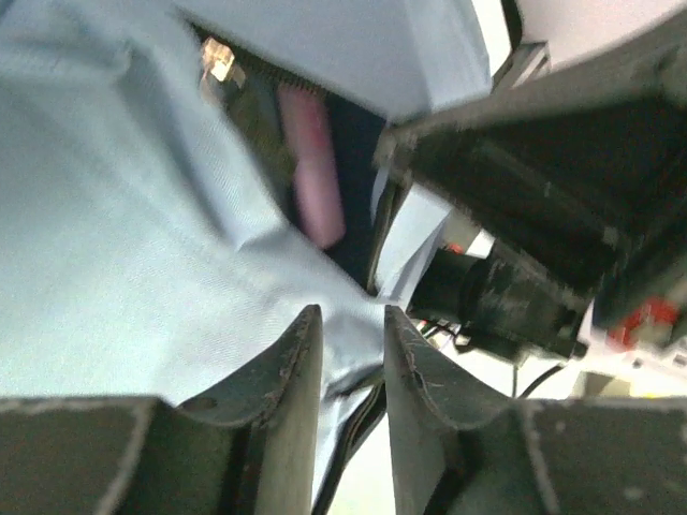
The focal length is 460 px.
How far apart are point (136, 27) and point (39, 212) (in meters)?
0.074

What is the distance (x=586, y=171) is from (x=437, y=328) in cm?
27.3

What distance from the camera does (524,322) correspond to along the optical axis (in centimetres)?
30.7

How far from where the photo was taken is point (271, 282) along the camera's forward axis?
0.220m

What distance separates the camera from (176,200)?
0.182m

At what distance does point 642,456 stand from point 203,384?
205 mm

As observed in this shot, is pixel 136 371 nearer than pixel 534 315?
Yes

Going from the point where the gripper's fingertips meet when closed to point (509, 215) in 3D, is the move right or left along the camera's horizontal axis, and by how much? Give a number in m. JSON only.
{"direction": "right", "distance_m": 0.047}

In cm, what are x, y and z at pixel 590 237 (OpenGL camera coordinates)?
(7.0, 0.6, -12.7)

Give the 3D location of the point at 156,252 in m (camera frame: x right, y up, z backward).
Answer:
(-0.075, 0.002, -0.186)

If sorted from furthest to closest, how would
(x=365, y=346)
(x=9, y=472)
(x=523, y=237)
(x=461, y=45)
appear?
(x=365, y=346) > (x=461, y=45) > (x=523, y=237) > (x=9, y=472)

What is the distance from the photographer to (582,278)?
0.132 metres

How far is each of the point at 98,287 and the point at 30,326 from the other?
0.025m

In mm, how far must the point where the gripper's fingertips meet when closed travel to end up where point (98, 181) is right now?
102

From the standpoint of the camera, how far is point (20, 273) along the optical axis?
154 millimetres

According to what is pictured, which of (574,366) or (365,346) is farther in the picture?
(574,366)

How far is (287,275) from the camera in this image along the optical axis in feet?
0.717

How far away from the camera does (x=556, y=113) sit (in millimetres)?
112

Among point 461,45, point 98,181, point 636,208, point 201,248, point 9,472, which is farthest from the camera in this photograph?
point 461,45

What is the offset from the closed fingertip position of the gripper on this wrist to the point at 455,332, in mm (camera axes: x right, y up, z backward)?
(85, -40, -211)

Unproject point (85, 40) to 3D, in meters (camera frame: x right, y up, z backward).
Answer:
(-0.068, 0.057, -0.123)

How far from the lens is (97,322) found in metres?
0.175

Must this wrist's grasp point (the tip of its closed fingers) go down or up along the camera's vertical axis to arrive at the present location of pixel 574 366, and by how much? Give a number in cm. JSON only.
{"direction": "down", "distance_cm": 5.6}

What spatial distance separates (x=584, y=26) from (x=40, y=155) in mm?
524

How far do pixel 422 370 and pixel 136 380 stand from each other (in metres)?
0.144

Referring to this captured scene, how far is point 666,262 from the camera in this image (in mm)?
105

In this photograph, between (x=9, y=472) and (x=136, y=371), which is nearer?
(x=9, y=472)
